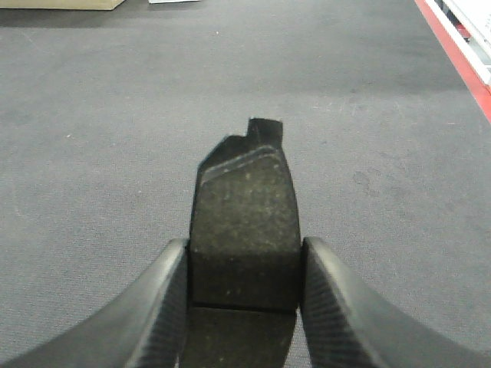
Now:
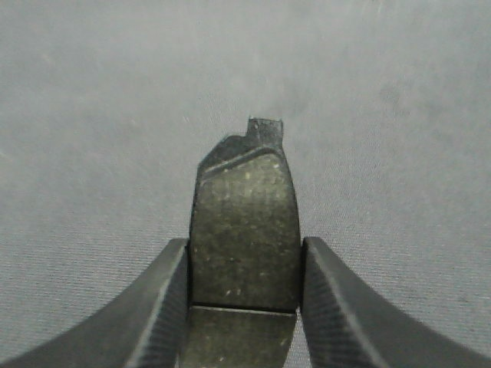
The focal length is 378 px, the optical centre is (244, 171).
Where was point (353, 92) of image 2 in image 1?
[330, 174]
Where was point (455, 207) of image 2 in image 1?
[417, 272]
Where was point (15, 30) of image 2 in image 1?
[44, 113]
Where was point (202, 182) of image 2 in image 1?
moved
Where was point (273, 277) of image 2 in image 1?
moved
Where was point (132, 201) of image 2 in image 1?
[132, 257]
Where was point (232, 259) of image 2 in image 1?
moved
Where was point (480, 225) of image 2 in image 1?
[440, 289]
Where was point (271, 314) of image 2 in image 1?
moved
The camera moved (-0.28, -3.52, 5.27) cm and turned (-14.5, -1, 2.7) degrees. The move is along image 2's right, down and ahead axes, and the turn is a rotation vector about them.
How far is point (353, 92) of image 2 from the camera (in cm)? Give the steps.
Match in image 1: (330, 174)
Lens distortion: small
Without the rotation = (330, 174) rotated by (14.5, 1, -2.7) degrees = (338, 72)
Shift in y = 72 - 92 = -20 px
Pixels from centre = 72 - 171 = -99 px
Depth = (focal length × move down - pixels from centre × move ahead) / shift = (378 × (-3.52) - (-99) × 5.27) / (-20) = (-1330.56 - (-521.73)) / (-20) = -808.83 / (-20) = 40.4 cm
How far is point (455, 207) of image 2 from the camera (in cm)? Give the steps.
Match in image 1: (417, 272)
Lens distortion: small
Without the rotation = (417, 272) rotated by (14.5, 1, -2.7) degrees = (422, 166)
Shift in y = 166 - 207 = -41 px
Pixels from centre = 166 - 171 = -5 px
Depth = (focal length × move down - pixels from centre × move ahead) / shift = (378 × (-3.52) - (-5) × 5.27) / (-41) = (-1330.56 - (-26.35)) / (-41) = -1304.21 / (-41) = 31.8 cm
